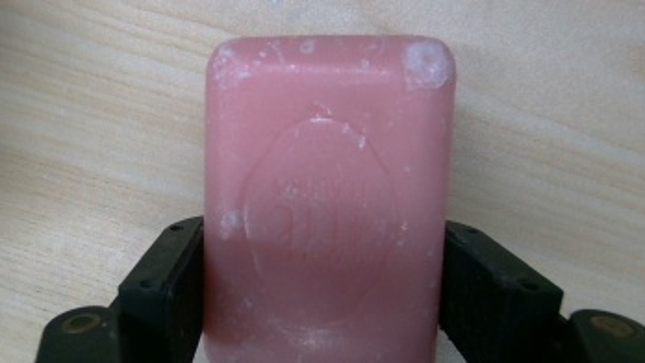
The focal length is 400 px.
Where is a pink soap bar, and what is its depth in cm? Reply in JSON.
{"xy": [330, 106], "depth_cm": 7.0}
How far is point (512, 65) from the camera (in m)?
0.103
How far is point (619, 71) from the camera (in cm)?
10.0
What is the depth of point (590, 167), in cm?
10.3
